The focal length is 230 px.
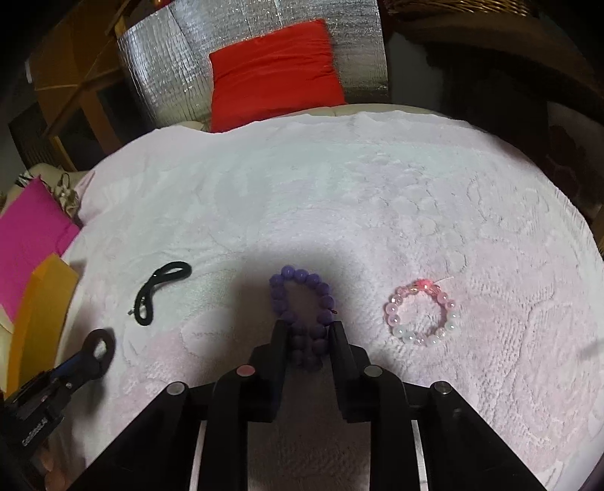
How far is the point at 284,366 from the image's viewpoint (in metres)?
0.085

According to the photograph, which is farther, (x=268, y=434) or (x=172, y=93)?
(x=172, y=93)

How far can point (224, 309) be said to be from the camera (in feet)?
0.483

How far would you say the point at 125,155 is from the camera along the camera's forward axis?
17.70 inches

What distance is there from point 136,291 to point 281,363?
177 mm

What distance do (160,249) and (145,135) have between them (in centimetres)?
54.9

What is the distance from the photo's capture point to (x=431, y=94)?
2.002ft

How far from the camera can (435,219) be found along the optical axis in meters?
0.163

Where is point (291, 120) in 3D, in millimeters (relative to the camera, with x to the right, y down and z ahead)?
(-26, -277, 378)

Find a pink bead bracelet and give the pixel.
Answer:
[423,315]

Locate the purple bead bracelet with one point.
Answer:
[302, 295]

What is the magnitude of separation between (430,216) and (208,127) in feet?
2.253

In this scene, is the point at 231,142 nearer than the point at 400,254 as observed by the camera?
No

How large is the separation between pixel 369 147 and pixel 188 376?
0.288 m

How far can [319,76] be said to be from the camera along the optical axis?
0.493m

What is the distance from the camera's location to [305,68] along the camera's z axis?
48.6cm

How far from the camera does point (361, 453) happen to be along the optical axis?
0.084 m

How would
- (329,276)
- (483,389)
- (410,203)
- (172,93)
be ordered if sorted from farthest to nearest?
1. (172,93)
2. (410,203)
3. (329,276)
4. (483,389)

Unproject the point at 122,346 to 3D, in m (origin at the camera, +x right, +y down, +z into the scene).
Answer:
(-0.155, 0.068, 0.143)
